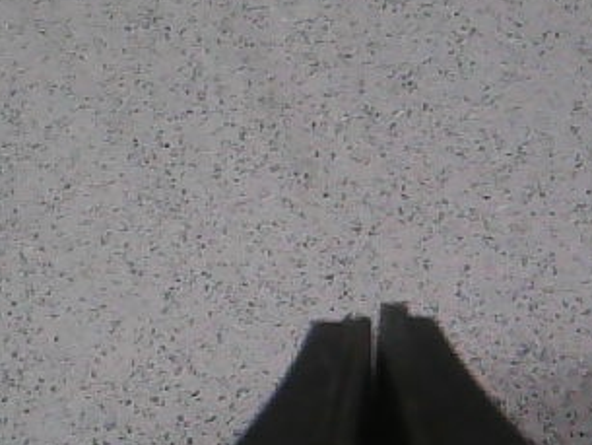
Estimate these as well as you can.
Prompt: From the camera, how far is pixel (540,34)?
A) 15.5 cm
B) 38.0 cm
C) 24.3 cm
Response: B)

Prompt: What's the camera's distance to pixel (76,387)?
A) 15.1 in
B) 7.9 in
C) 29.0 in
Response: A)

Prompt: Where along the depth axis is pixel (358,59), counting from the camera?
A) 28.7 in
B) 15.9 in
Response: B)

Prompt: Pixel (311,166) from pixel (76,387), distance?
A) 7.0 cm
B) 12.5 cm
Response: B)

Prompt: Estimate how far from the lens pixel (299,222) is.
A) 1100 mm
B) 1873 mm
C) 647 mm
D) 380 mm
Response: D)

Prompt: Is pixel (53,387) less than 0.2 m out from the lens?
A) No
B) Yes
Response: A)

